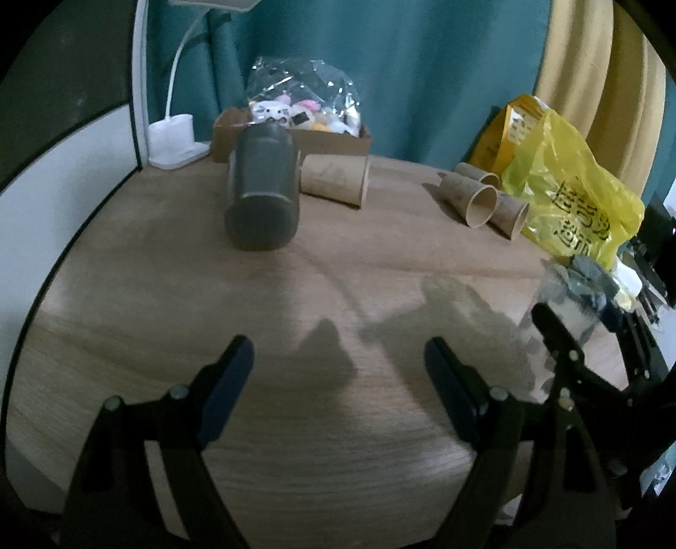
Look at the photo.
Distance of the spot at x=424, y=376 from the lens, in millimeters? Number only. 185
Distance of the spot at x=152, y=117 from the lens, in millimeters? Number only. 370
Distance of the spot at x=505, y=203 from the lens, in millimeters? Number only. 347
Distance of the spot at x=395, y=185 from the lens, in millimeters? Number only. 414
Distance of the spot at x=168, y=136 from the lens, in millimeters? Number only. 327
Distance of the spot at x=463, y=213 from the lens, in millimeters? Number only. 355
